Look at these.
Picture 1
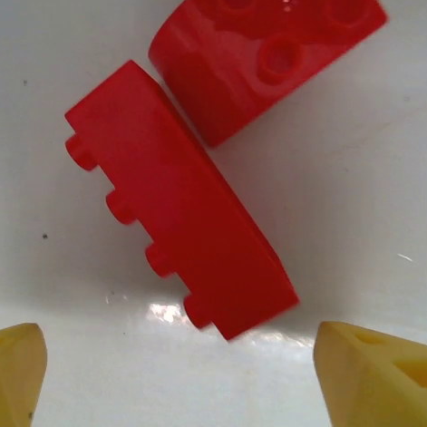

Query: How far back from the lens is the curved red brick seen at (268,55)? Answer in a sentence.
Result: The distance between the camera and the curved red brick seen at (268,55) comes out to 3.3 inches.
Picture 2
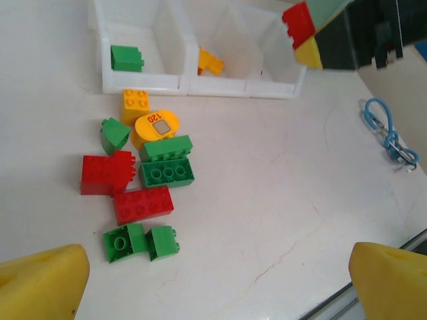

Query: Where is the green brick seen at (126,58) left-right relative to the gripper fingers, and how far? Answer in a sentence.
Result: Measured sideways from the fingers, the position of the green brick seen at (126,58) is 5.0 inches left.
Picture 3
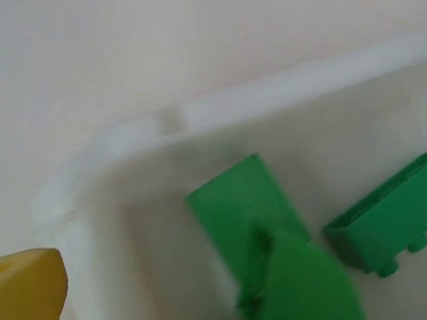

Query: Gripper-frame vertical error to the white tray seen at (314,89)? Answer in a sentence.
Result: In the tool frame, the up-or-down offset from the tool line to the white tray seen at (314,89) is 1.2 inches up.
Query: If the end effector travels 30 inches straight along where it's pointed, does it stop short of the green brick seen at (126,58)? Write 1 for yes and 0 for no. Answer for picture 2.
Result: 0
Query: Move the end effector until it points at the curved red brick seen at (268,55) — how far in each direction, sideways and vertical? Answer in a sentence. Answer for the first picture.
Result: Depth aside, aligning with the curved red brick seen at (268,55) needs a move of 0.8 inches right and 2.7 inches up.
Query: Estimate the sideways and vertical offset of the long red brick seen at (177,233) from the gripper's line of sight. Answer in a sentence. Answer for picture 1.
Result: The planar move that aligns the end effector with the long red brick seen at (177,233) is 0.0 inches left and 1.3 inches up.
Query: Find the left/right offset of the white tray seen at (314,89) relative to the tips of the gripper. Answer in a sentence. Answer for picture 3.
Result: Laterally, the white tray seen at (314,89) lies away from the gripper tips by 0.5 inches right.
